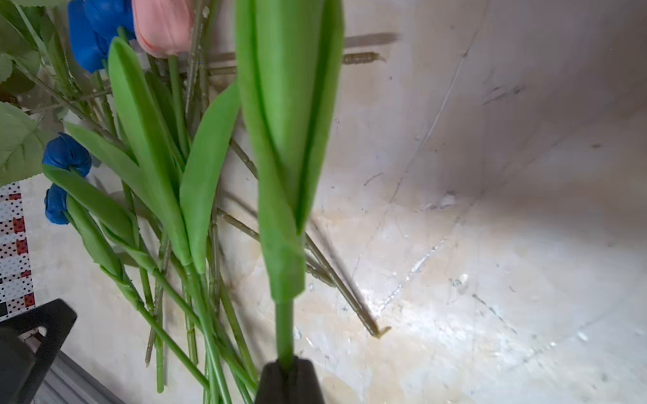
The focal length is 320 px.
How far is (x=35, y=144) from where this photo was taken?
287 millimetres

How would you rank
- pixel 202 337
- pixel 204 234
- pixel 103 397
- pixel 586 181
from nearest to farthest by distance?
pixel 586 181
pixel 204 234
pixel 202 337
pixel 103 397

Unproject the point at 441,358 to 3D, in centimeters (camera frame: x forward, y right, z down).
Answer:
(16.4, 5.6, 7.1)

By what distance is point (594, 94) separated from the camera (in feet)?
0.415

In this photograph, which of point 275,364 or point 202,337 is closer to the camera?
point 275,364

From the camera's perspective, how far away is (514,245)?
0.473 feet

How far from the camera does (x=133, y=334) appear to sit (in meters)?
0.291

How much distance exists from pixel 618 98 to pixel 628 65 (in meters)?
0.010

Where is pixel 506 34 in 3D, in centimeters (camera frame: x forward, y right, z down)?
(13.5, 7.0, -6.0)

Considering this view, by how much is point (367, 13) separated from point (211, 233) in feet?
0.498

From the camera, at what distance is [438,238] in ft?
0.513

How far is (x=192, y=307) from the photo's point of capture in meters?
0.244

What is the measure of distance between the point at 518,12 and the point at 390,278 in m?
0.117

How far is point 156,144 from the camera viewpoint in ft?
0.520

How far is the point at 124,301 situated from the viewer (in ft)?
0.951

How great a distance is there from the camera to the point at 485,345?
0.507 ft

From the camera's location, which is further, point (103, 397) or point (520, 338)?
point (103, 397)

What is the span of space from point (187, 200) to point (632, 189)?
0.625ft

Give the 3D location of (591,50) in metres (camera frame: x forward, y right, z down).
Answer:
(0.125, 0.093, -0.049)

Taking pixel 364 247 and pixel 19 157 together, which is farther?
pixel 19 157

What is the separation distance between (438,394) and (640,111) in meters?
0.135

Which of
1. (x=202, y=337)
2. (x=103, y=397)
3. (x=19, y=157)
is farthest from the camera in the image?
(x=103, y=397)

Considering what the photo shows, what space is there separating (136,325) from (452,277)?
0.279m
